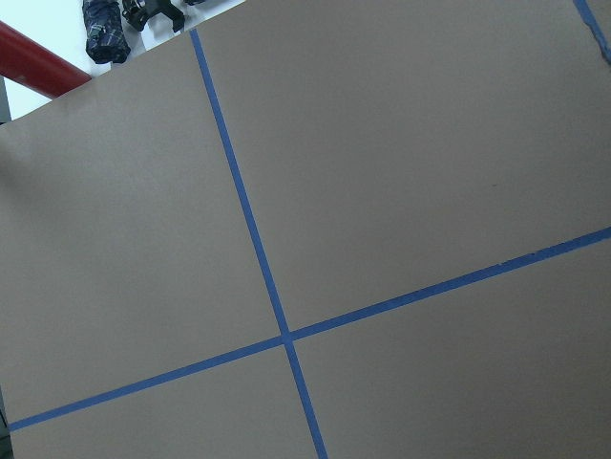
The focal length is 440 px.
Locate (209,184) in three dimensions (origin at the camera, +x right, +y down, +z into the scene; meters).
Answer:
(-0.114, -0.057, 0.526)

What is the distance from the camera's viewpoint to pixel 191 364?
0.510 m

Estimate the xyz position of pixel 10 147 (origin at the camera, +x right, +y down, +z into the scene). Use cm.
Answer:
(-40.8, -11.6, 61.1)

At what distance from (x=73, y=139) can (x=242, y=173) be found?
0.819 feet

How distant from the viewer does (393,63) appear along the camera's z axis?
482 mm

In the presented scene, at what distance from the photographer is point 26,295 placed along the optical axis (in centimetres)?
57.9

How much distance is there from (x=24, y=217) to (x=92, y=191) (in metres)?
0.111

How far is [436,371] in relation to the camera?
1.445 ft

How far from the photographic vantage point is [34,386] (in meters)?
0.562

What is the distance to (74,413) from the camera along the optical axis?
1.782 ft

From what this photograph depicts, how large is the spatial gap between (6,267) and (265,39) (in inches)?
17.82

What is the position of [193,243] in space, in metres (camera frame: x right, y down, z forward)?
(-0.133, 0.013, 0.524)

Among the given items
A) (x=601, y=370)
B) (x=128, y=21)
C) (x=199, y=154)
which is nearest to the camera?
(x=601, y=370)

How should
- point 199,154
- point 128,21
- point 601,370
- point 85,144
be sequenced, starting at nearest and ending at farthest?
point 601,370
point 199,154
point 85,144
point 128,21

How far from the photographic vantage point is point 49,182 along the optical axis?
0.588 m

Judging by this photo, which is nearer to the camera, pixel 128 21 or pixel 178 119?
pixel 178 119

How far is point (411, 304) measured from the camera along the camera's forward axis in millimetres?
453

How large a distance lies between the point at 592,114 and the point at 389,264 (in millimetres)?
242

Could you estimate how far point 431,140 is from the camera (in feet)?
1.523

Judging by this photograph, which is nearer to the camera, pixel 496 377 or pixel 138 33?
pixel 496 377

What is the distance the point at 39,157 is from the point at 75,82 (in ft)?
0.444

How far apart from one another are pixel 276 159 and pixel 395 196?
14.2 centimetres

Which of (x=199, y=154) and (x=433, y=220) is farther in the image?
(x=199, y=154)
